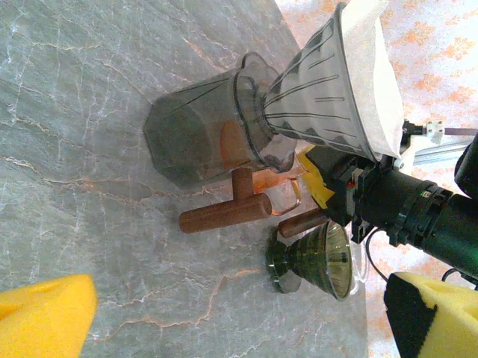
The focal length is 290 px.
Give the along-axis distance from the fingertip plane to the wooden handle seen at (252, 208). 0.108 m
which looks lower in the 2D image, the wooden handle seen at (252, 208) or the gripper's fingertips the gripper's fingertips
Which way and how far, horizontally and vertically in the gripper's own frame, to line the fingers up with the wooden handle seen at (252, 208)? right by 0.009 m; down by 0.036 m
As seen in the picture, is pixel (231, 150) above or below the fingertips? above
